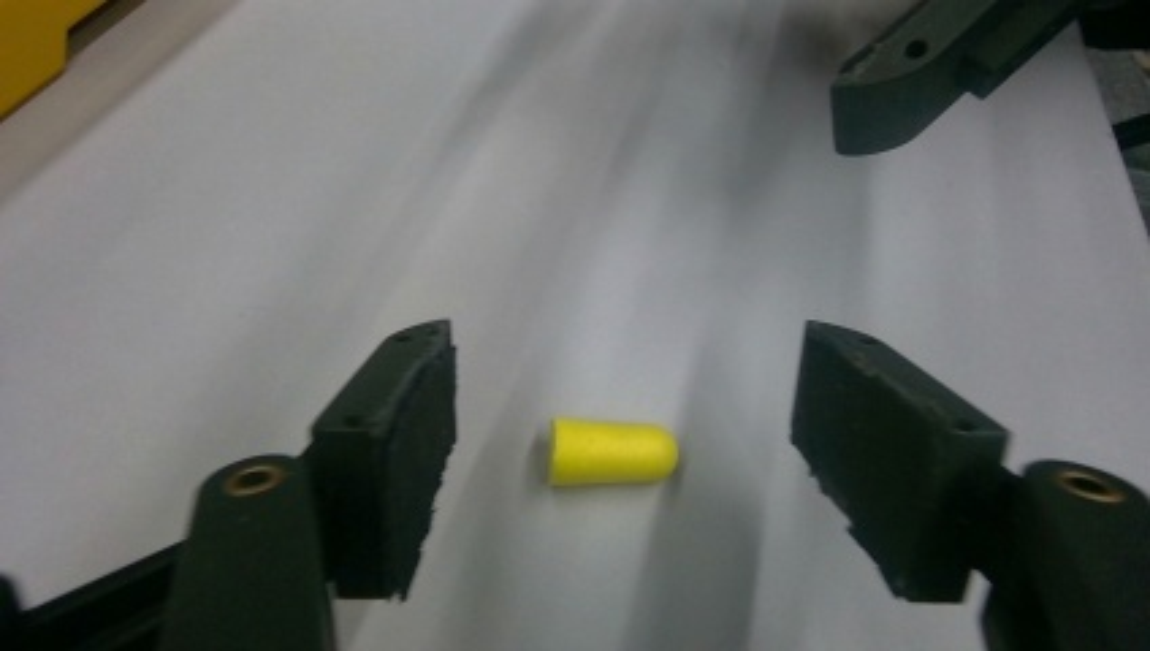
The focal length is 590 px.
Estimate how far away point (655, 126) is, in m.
0.173
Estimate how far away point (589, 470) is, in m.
0.105
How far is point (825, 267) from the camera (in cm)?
14.6
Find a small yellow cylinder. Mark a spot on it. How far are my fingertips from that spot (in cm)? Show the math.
Where the fingertips would meet: pixel (628, 359), depth ≈ 11.2 cm
Small yellow cylinder: pixel (606, 454), depth ≈ 10.5 cm
Ahead = object depth - fingertip depth = 10.5 - 11.2 = -0.7 cm
Right of the fingertips ≈ -0.5 cm
Down from the fingertips ≈ 1.7 cm
Distance = sqrt(ahead^2 + right^2 + down^2) = sqrt((-0.7)^2 + (-0.5)^2 + 1.7^2) = 1.9 cm
